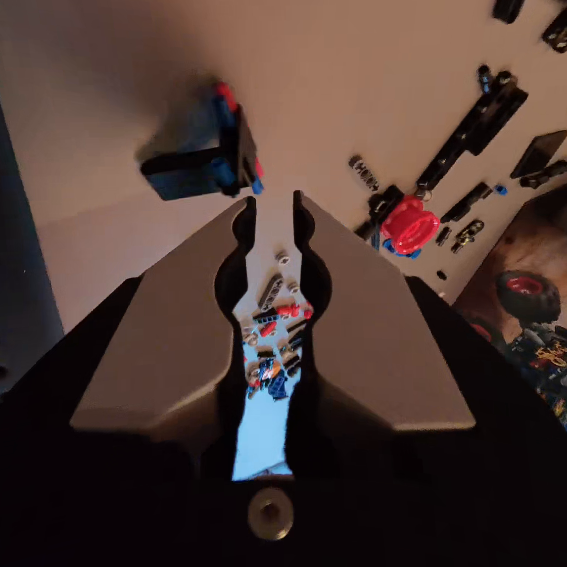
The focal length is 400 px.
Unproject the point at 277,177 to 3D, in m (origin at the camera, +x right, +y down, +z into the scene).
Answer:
(-0.003, -0.051, 0.178)

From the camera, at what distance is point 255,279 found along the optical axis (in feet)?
0.767

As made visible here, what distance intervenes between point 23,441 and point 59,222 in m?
0.105

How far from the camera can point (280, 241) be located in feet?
0.708

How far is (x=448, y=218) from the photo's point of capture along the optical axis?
10.79 inches

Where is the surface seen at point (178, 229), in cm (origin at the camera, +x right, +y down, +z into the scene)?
(-4.7, -2.7, 17.5)

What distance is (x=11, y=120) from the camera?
0.111m

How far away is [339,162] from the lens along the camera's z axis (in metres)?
0.187

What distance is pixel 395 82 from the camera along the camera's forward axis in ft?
0.540

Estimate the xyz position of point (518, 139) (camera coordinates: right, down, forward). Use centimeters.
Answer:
(14.7, -9.3, 24.4)

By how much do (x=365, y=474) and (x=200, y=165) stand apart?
112mm

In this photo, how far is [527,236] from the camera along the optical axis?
1.080 feet

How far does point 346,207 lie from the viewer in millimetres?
218

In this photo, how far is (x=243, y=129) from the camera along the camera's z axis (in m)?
0.139
